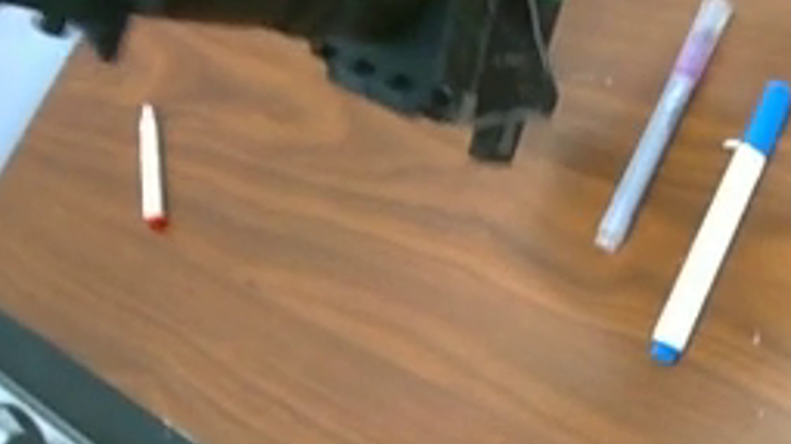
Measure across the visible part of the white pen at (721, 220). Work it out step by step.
True span ≈ 12.3 cm
Endpoints: (659, 361), (783, 84)
Span in pixels = √((783 - 659)² + (361 - 84)²) = 303 px
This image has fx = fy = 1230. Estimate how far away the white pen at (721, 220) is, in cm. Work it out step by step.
Depth = focal length · true span / span in pixels = 1230 · 12.3 / 303 = 49.9 cm
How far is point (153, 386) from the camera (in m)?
0.627
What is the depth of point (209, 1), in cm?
35.2
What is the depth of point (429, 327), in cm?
55.1
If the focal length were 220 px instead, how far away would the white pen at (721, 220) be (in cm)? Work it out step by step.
Depth = focal length · true span / span in pixels = 220 · 12.3 / 303 = 8.9 cm
